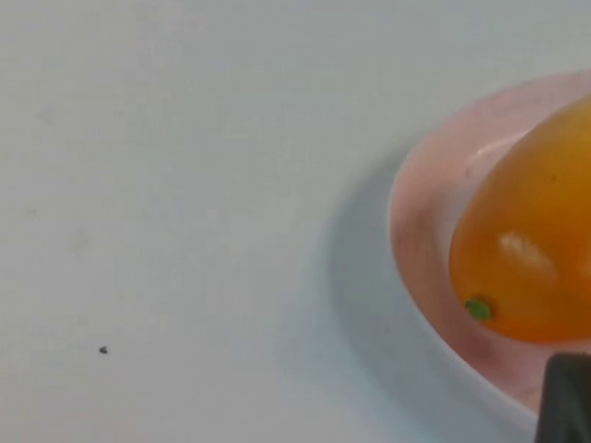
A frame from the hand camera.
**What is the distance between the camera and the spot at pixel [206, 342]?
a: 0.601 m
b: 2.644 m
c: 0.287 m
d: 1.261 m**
c: 0.287 m

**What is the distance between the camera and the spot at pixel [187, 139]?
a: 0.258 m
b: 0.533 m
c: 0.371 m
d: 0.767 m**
c: 0.371 m

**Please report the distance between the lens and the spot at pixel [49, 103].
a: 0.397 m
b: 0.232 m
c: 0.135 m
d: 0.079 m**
a: 0.397 m

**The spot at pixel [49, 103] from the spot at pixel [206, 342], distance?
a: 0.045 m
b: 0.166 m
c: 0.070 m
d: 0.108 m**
b: 0.166 m

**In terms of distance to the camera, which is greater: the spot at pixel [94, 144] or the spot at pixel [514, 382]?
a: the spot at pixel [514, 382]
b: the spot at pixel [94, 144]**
b: the spot at pixel [94, 144]

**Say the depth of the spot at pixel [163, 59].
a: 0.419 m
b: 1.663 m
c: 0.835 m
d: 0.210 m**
a: 0.419 m

